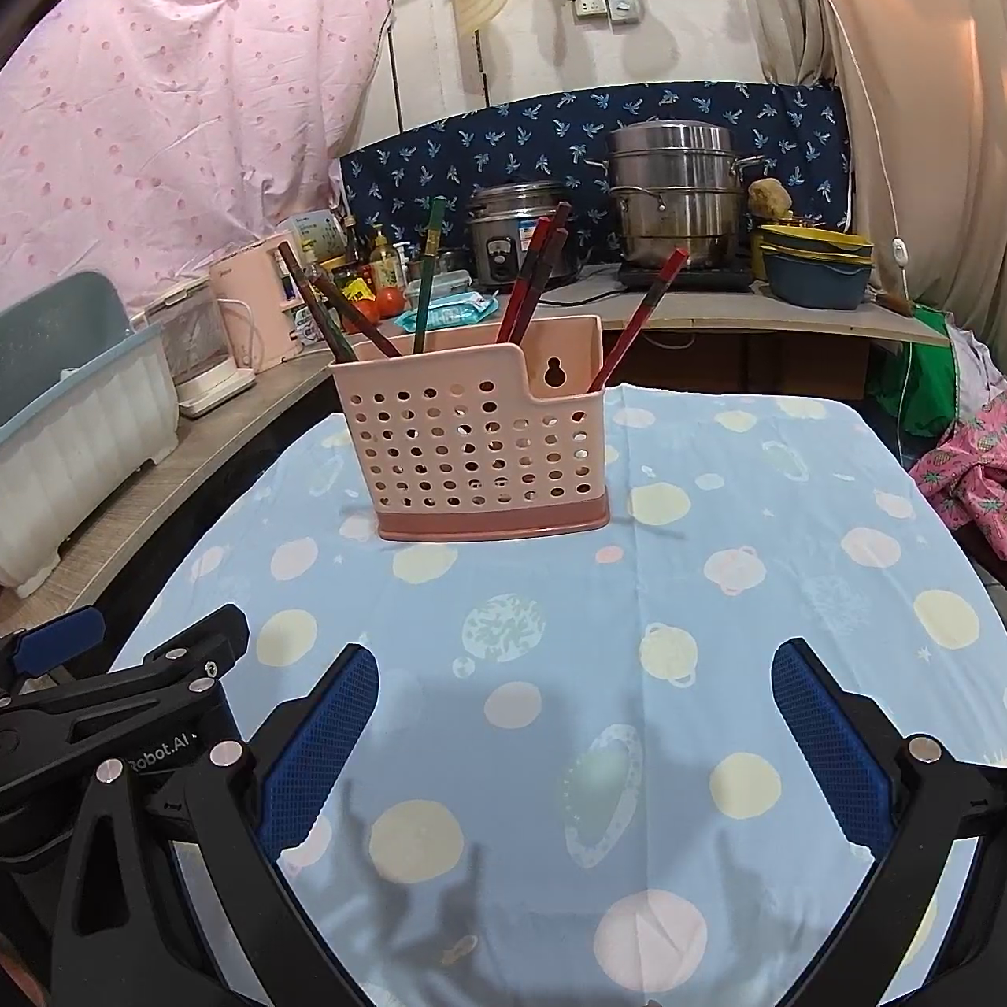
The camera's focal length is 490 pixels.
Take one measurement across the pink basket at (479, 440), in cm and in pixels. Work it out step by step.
Real span ~ 16.1 cm
Edges: (464, 327), (483, 539)
Span in the image = sqrt((483 - 464)**2 + (539 - 327)**2) = 213 px
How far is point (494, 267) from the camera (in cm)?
99.9
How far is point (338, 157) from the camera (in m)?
1.06
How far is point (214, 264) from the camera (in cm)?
62.7
